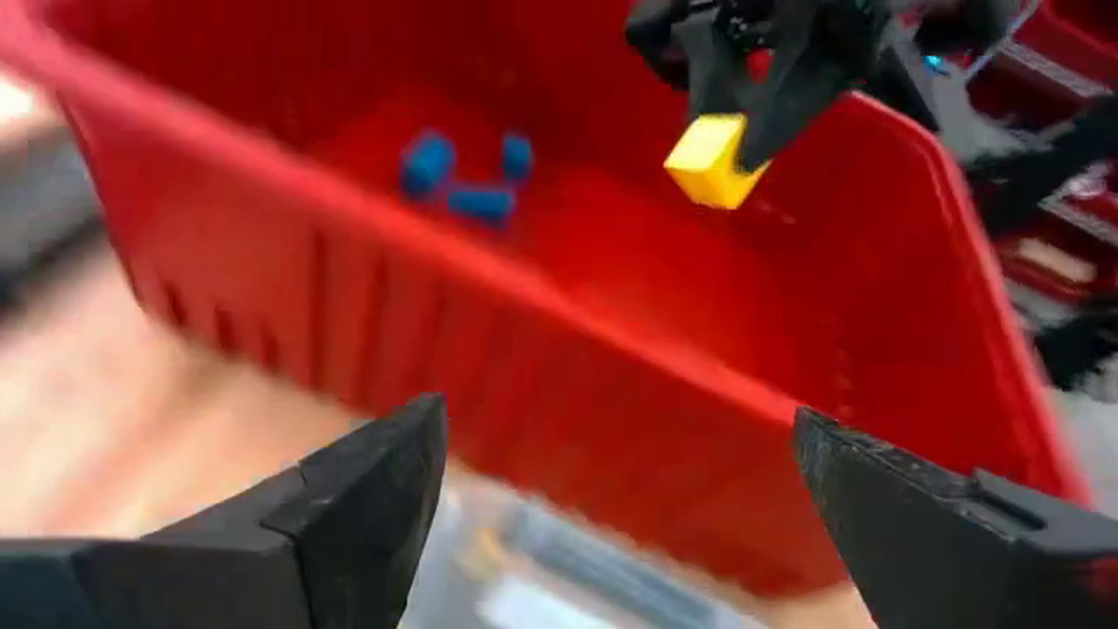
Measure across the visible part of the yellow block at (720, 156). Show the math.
Physical span ~ 4.6 cm
Opposite edges: (692, 198), (746, 121)
Apparent span = sqrt((746 - 692)**2 + (198 - 121)**2) = 94 px
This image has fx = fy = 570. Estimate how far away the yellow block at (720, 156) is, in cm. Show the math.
Depth = focal length * physical span / apparent span = 570 * 4.6 / 94 = 27.9 cm
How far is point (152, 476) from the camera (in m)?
0.326
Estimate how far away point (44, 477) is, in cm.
30.7
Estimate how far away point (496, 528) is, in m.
0.245
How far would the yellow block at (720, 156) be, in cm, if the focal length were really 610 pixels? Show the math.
Depth = focal length * physical span / apparent span = 610 * 4.6 / 94 = 29.9 cm
